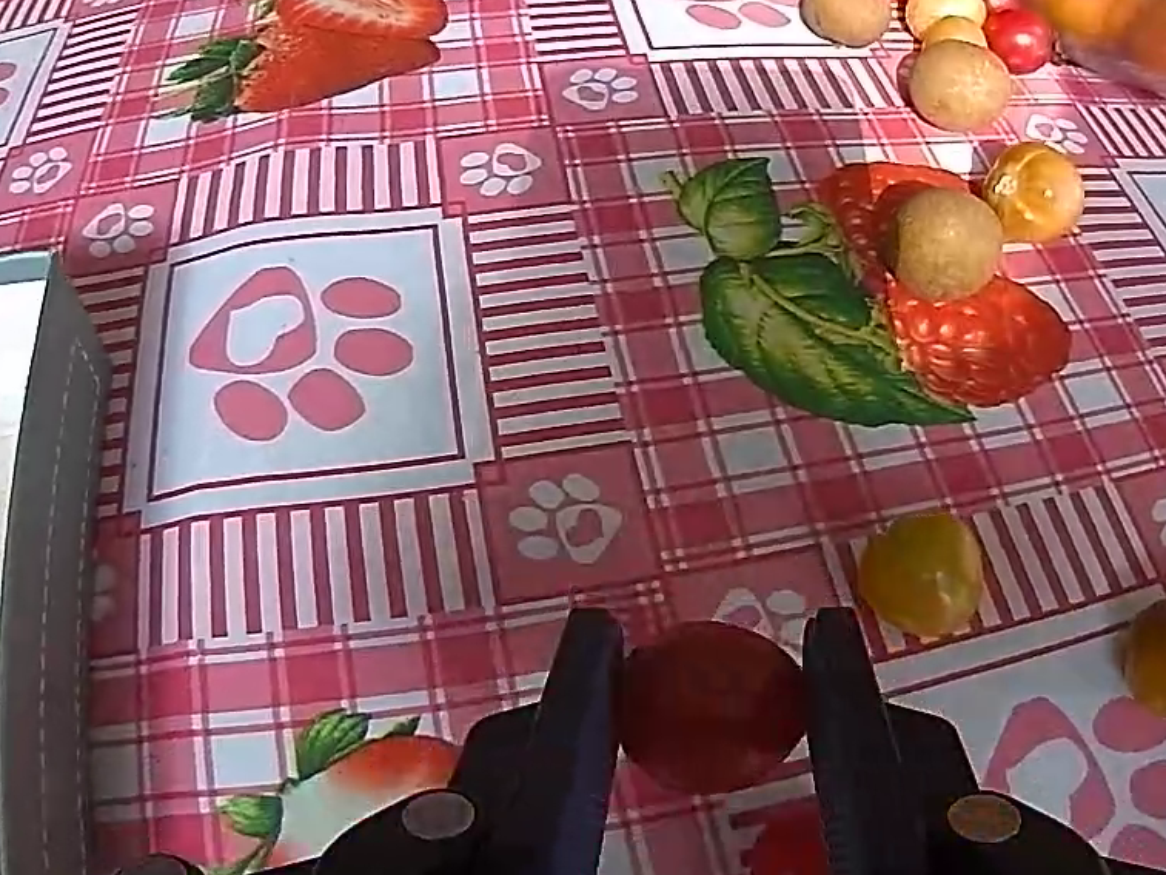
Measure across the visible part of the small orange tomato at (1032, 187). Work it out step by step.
Physical span ≈ 2.4 cm
Edge pixels: (1010, 148), (1060, 235)
Span in pixels = √((1060 − 1010)² + (235 − 148)²) = 100 px
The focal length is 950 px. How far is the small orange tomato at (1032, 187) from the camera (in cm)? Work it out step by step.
Depth = focal length × physical span ÷ span in pixels = 950 × 2.4 ÷ 100 = 22.8 cm
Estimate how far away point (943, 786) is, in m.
0.087
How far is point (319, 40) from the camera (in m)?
0.239
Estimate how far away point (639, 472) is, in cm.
17.7
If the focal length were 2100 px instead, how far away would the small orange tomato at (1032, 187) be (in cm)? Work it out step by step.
Depth = focal length × physical span ÷ span in pixels = 2100 × 2.4 ÷ 100 = 50.4 cm
